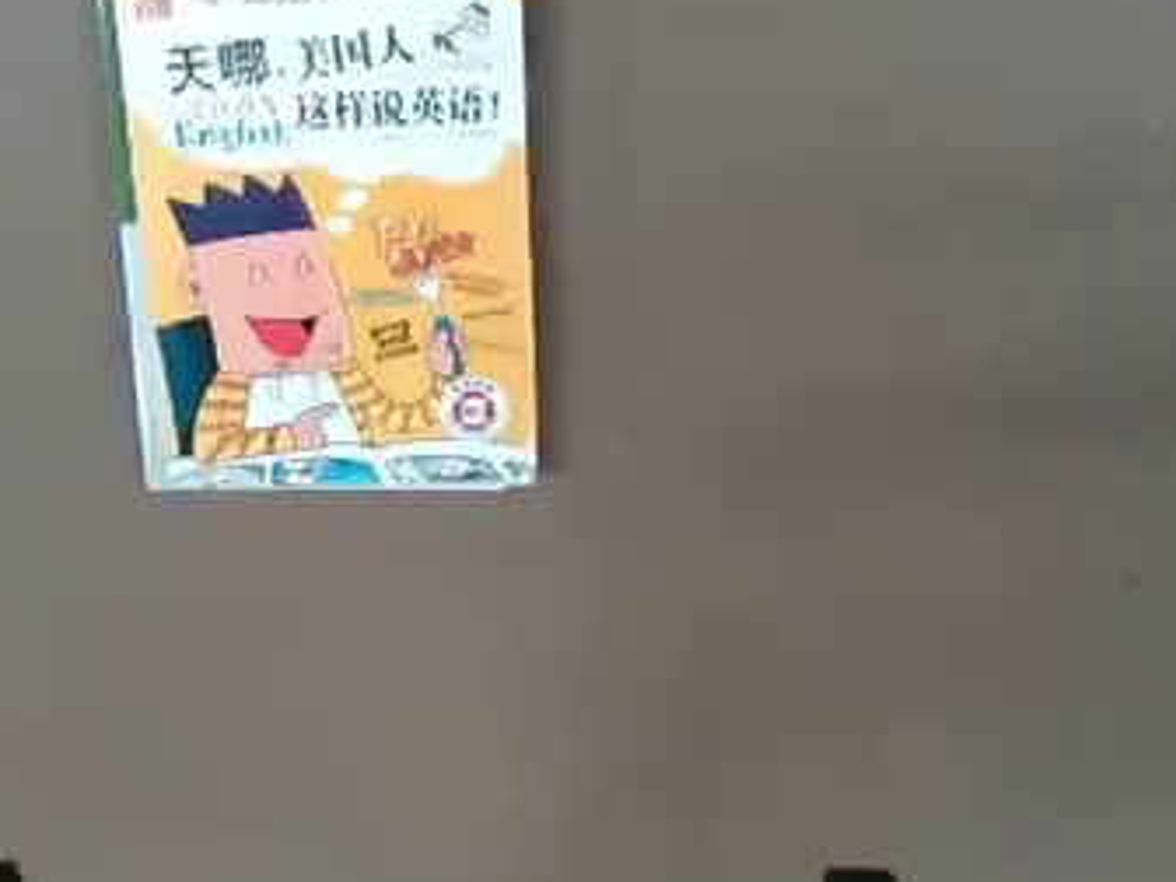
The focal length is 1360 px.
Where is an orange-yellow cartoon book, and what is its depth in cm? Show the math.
Pixel: (323, 110)
Endpoints: (121, 231), (527, 216)
Span in pixels = sqrt((527 - 121)**2 + (231 - 216)**2) = 406 px
Real span ~ 18.3 cm
Depth = focal length * real span / span in pixels = 1360 * 18.3 / 406 = 61.3 cm
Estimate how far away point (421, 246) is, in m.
0.604
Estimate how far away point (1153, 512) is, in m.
0.643
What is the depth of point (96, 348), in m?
0.649
